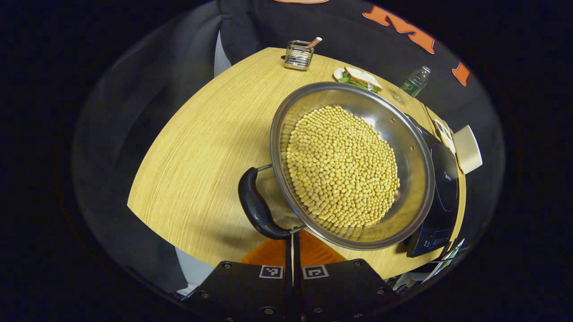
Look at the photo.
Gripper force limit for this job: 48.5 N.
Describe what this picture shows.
A wide-angle view from above a gripper shows a metal pan of pale, round beans over a wooden table, with a few small items and a bottle near the far edge.
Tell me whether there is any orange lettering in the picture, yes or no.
Yes, there is.
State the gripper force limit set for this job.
48.5 N
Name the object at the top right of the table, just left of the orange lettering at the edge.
It is a clear plastic bottle with a green label.
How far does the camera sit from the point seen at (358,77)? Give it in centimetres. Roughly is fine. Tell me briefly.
The camera is 25 cm from the point seen at (358,77).
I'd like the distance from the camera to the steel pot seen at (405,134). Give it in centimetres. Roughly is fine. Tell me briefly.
That's 20 cm.
